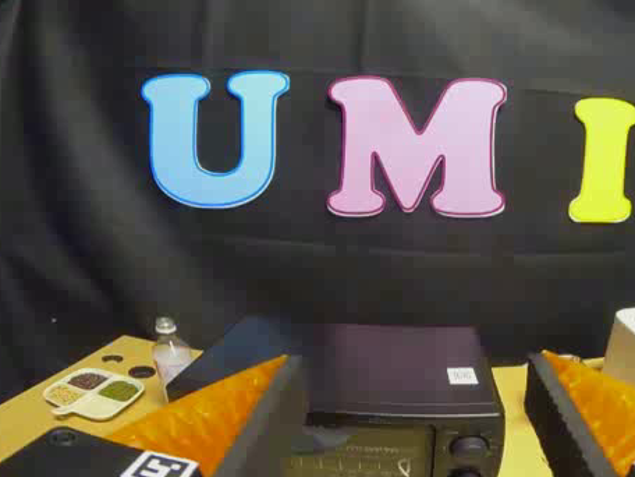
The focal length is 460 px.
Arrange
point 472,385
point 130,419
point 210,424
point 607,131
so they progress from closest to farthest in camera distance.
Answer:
point 210,424 → point 472,385 → point 130,419 → point 607,131

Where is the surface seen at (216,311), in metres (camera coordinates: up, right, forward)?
(-0.183, -0.221, 0.963)

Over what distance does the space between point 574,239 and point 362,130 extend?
526 mm

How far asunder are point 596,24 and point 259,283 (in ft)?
3.29

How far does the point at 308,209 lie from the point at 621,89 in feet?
2.49

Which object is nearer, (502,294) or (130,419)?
(130,419)

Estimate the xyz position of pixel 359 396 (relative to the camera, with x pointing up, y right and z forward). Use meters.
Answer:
(-0.176, 0.034, 0.417)

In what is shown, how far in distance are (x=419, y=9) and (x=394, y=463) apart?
909 mm

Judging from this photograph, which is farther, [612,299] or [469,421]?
[612,299]

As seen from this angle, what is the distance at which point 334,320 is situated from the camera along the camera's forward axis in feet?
3.10

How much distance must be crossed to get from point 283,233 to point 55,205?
55.0cm

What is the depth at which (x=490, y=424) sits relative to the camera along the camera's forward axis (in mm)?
363

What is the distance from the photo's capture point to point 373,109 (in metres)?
0.86

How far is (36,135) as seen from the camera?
2.987 feet

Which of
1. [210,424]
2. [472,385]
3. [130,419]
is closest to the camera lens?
[210,424]

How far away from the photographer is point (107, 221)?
36.56 inches

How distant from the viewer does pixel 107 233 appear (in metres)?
0.93

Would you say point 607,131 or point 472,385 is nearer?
point 472,385

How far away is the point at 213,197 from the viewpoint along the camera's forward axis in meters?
0.93

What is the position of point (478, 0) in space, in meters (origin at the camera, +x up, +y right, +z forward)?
(0.576, 0.324, 0.799)

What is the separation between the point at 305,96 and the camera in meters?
0.87

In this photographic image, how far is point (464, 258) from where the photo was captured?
89.9 centimetres

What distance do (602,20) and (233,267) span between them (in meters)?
1.04
